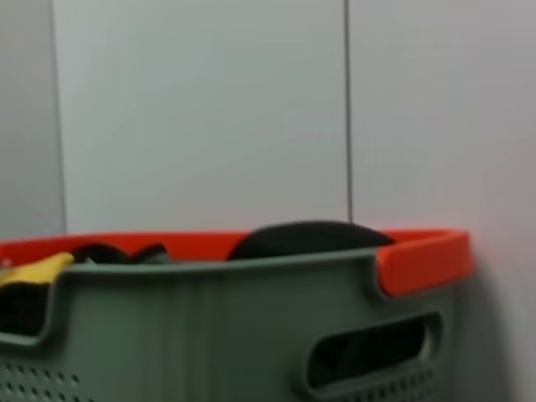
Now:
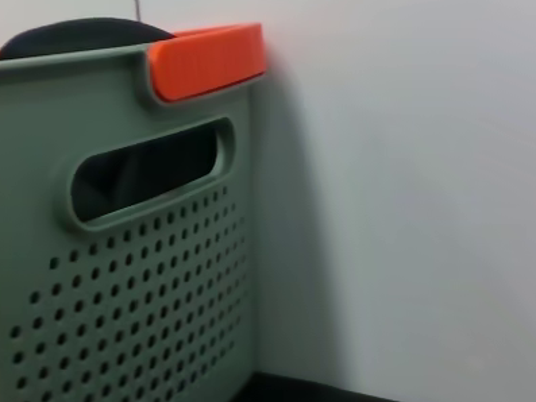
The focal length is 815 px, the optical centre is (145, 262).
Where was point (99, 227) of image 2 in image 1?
[325, 395]
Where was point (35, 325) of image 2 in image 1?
out of view
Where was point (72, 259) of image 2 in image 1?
out of view
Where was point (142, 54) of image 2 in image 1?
[372, 258]
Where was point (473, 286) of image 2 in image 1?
out of view
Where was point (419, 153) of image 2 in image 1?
out of view
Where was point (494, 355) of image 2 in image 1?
out of view
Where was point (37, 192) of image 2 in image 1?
[278, 361]
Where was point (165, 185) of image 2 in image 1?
[378, 363]
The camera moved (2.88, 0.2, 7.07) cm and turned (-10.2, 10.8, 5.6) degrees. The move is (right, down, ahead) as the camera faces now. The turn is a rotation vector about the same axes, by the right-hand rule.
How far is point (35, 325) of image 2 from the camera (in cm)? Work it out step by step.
Match in image 1: out of view, so can't triangulate
Depth ≈ 30.5 cm
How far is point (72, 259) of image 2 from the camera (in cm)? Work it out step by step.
Match in image 1: out of view, so can't triangulate
Depth ≈ 31.2 cm
